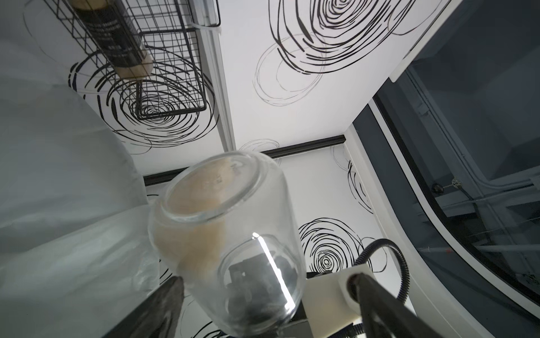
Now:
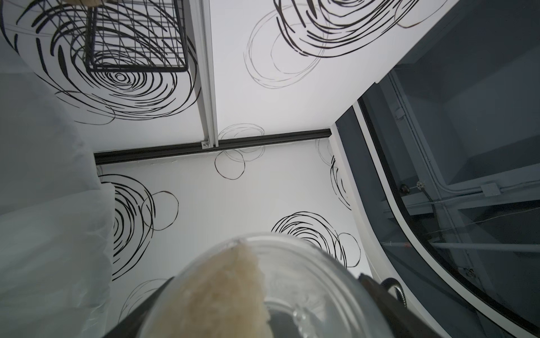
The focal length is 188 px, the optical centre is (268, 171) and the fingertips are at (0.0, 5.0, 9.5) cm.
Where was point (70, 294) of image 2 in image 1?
[132, 281]
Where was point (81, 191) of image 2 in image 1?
[136, 206]
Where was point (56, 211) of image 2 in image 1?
[121, 220]
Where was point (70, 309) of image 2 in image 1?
[132, 292]
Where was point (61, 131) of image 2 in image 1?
[123, 163]
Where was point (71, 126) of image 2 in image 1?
[129, 159]
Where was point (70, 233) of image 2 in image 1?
[131, 236]
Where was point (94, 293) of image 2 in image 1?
[148, 281]
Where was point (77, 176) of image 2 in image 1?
[133, 194]
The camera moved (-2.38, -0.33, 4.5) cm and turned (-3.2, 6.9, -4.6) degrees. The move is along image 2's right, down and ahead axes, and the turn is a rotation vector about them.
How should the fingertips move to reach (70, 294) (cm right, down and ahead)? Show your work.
Same point in image 1: (132, 281)
Lens distortion: small
Corrected for the turn = (132, 281) rotated by (3.2, -6.9, 4.6) degrees = (90, 265)
Shift in y = 265 - 294 = -29 px
Pixels from centre = 265 - 171 = 94 px
Depth = (focal length * move down - pixels from centre * move ahead) / shift = (188 * (-0.33) - 94 * 4.5) / (-29) = (-62.04 - 423) / (-29) = -485.04 / (-29) = 16.7 cm
Right of the camera ~ -17.6 cm
Down from the camera ~ 10.2 cm
From the fingertips = (right, down, depth) - fingertips = (-17.6, 10.2, 16.7) - (0.0, 5.0, 9.5) = (-17.6, 5.2, 7.2) cm
If I closed now, would that point be between the fingertips? no
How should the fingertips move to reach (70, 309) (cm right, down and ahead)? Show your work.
Same point in image 1: (132, 292)
Lens distortion: small
Corrected for the turn = (132, 292) rotated by (3.2, -6.9, 4.6) degrees = (90, 276)
Shift in y = 276 - 309 = -33 px
Pixels from centre = 276 - 171 = 105 px
Depth = (focal length * move down - pixels from centre * move ahead) / shift = (188 * (-0.33) - 105 * 4.5) / (-33) = (-62.04 - 472.5) / (-33) = -534.54 / (-33) = 16.2 cm
Right of the camera ~ -17.2 cm
Down from the camera ~ 11.2 cm
From the fingertips = (right, down, depth) - fingertips = (-17.2, 11.2, 16.2) - (0.0, 5.0, 9.5) = (-17.2, 6.2, 6.7) cm
If I closed now, would that point be between the fingertips? no
